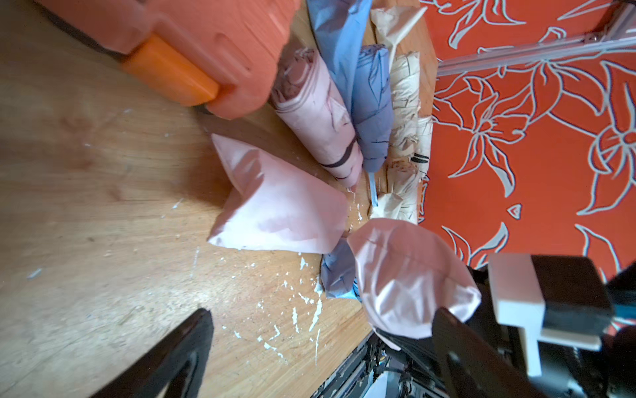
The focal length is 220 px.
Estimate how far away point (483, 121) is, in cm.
72.9
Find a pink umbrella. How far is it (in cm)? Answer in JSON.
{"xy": [317, 120], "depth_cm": 19.6}
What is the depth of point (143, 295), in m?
0.141
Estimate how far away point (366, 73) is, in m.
0.273
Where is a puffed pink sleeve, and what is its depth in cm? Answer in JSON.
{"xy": [406, 275], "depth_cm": 12.4}
